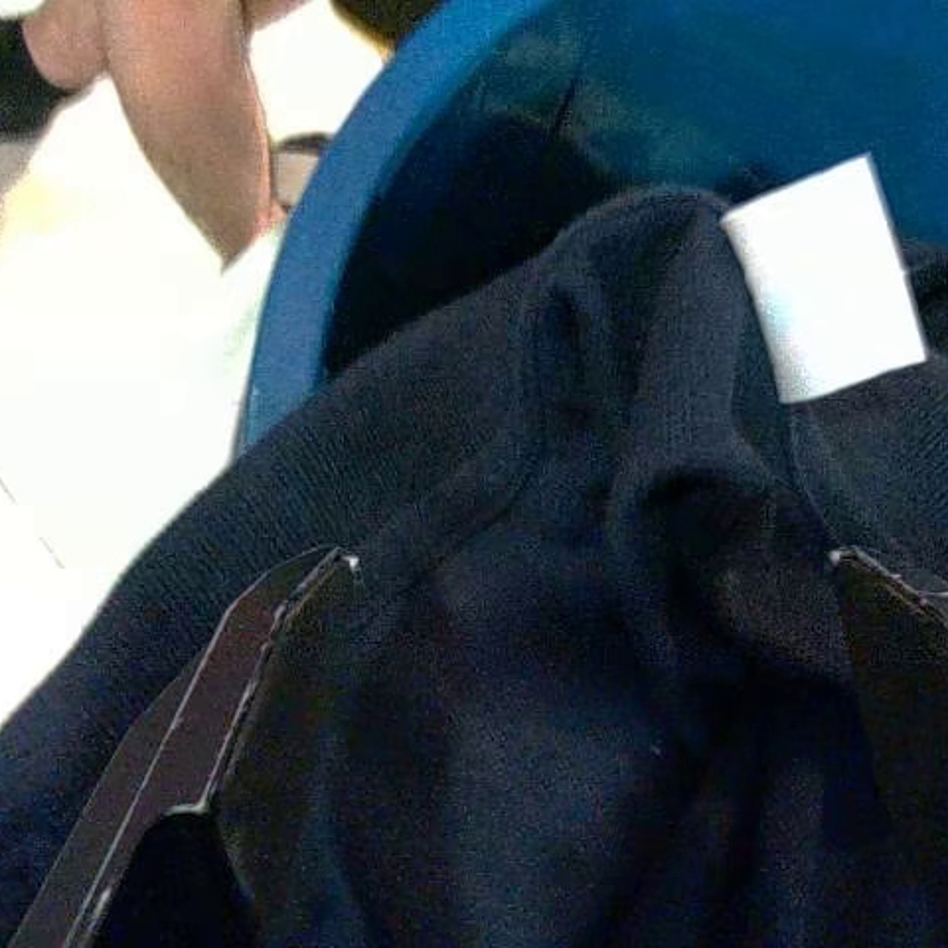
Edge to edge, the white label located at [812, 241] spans 2.4 centimeters.
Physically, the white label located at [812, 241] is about 3.5 centimeters in length.
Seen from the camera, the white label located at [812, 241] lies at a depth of 13.4 centimeters.
